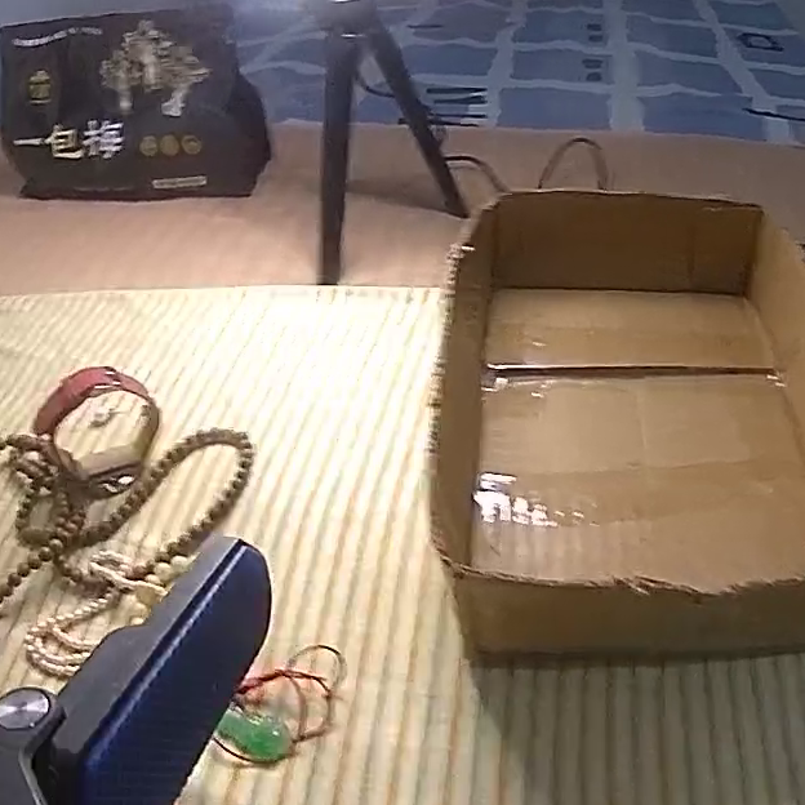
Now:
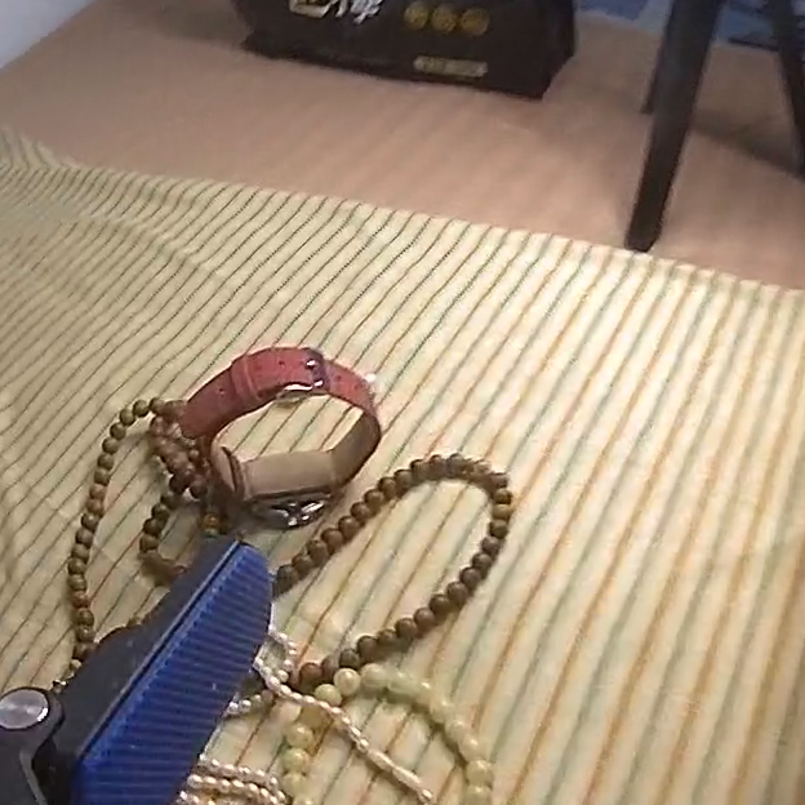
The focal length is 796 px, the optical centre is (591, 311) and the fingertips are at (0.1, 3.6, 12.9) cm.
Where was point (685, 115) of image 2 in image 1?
[340, 182]
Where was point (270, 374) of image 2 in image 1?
[84, 382]
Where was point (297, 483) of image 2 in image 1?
[113, 464]
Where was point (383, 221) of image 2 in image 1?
[145, 299]
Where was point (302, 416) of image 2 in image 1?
[112, 427]
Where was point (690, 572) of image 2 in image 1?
[373, 466]
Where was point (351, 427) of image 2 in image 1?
[143, 423]
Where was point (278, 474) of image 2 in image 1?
[101, 461]
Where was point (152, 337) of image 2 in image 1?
out of view
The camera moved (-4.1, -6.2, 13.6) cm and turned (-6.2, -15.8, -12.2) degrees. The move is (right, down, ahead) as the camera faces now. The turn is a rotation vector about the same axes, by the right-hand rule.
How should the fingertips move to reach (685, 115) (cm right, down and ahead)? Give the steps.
Match in image 1: (340, 182)
Lens distortion: too large to triangulate
Estimated depth ≈ 35.8 cm
Right of the camera ≈ 4.3 cm
Down from the camera ≈ -9.1 cm
From the fingertips = (right, down, depth) − fingertips = (4.3, -9.1, 35.8) − (0.1, 3.6, 12.9) = (4.2, -12.7, 22.9) cm
Would the fingertips close on that exact spot? no
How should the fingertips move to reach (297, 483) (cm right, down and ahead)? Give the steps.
Match in image 1: (113, 464)
Lens distortion: noticeable, but triangulation still works here
Corrected for the turn = (113, 464) rotated by (6.2, 15.8, 12.2) degrees = (367, 294)
Shift in y = 294 − 483 = -189 px
Pixels from centre = 294 − 311 = -17 px
Depth = (focal length × move down − pixels from centre × move ahead) ÷ shift = (796 × (-6.2) − (-17) × 13.6) ÷ (-189) = (-4935.2 − (-231.2)) ÷ (-189) = -4704 ÷ (-189) = 24.9 cm
Right of the camera ≈ -9.9 cm
Down from the camera ≈ 5.7 cm
From the fingertips = (right, down, depth) − fingertips = (-9.9, 5.7, 24.9) − (0.1, 3.6, 12.9) = (-10.0, 2.1, 12.0) cm
Would the fingertips close on that exact spot? no
